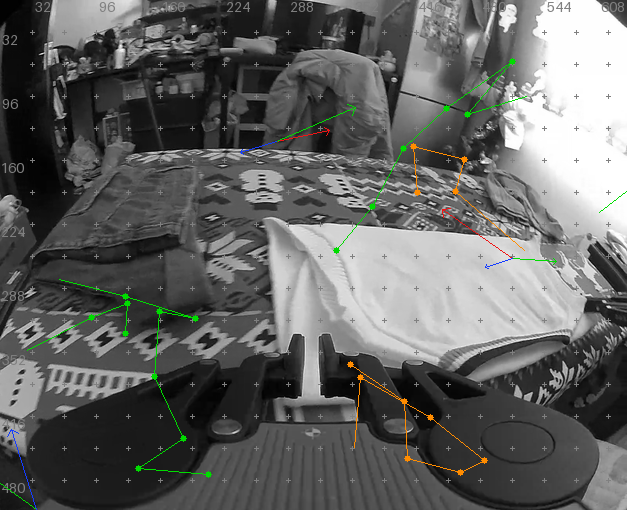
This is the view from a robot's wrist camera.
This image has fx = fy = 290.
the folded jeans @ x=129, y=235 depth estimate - 23.0 cm
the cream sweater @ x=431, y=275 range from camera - 28.2 cm
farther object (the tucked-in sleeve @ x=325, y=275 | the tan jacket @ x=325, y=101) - the tan jacket
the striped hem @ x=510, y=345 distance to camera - 21.4 cm
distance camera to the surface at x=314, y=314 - 22.3 cm
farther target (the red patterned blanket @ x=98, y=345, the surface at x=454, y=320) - the surface at x=454, y=320
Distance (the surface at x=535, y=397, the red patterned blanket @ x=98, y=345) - 37.7 cm
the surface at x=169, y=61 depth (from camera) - 117.1 cm
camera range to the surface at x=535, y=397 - 19.3 cm
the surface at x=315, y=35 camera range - 142.5 cm
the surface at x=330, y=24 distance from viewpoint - 139.9 cm
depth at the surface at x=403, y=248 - 30.9 cm
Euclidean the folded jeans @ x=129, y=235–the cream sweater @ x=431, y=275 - 29.9 cm
